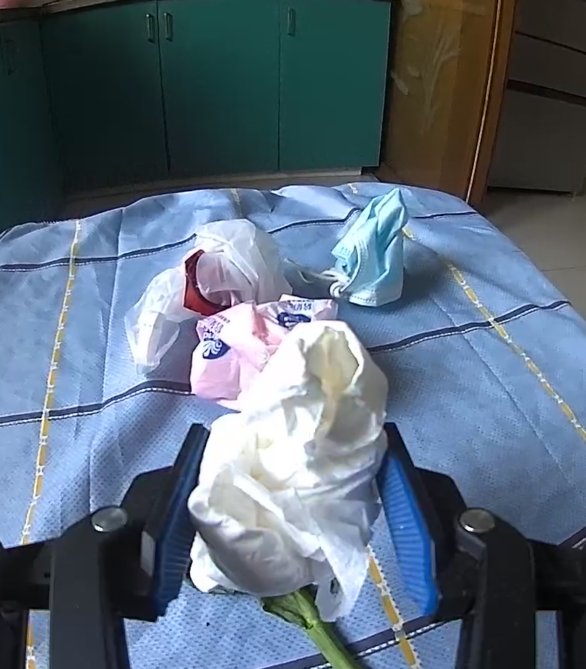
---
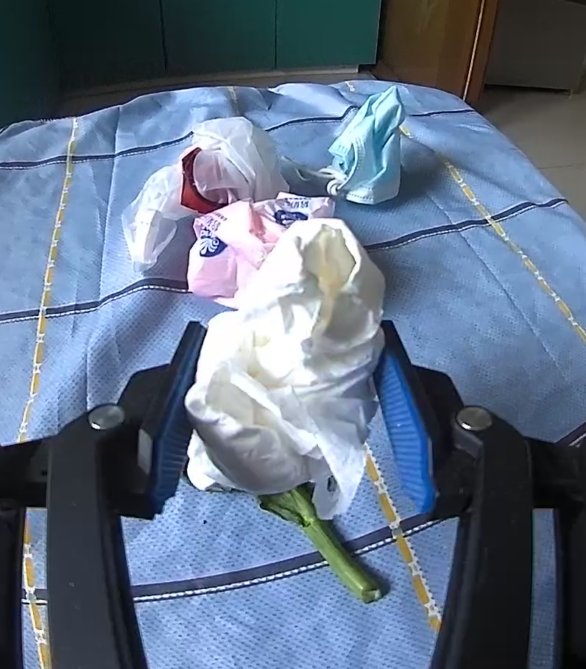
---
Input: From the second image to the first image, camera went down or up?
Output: up
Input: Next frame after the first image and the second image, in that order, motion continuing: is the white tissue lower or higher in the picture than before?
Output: higher
